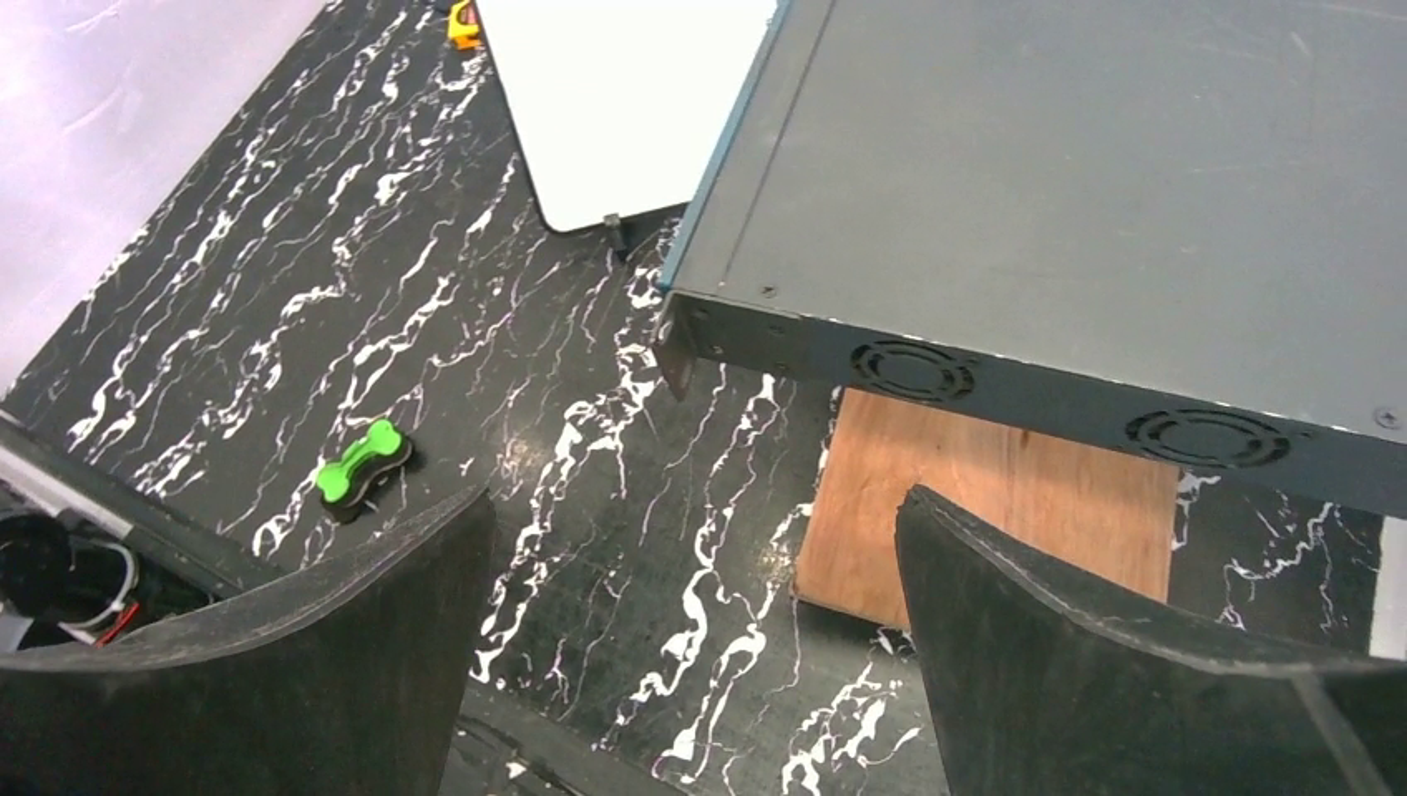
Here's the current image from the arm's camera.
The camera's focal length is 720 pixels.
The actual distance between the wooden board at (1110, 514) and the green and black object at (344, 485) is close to 55 cm.
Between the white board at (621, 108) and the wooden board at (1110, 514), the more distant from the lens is the white board.
